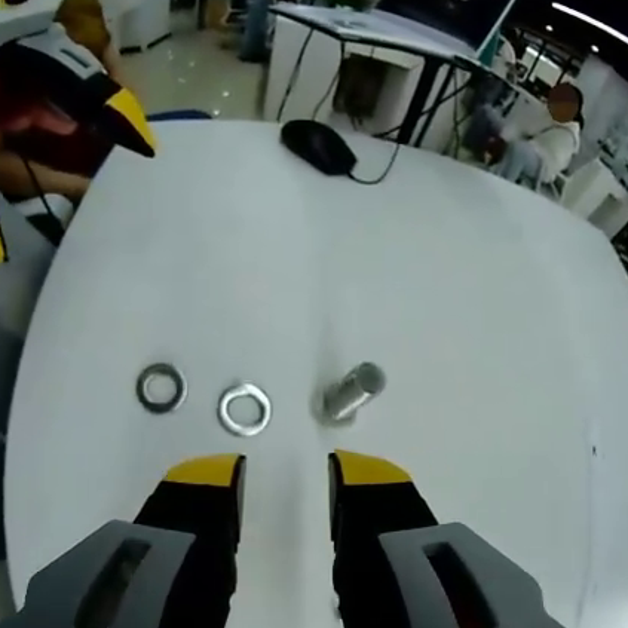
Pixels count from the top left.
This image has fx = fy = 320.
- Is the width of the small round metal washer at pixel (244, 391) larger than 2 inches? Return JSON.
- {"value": false}
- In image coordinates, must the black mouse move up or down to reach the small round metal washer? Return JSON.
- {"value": "down"}
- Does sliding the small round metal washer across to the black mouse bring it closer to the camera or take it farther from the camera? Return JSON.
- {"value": "farther"}
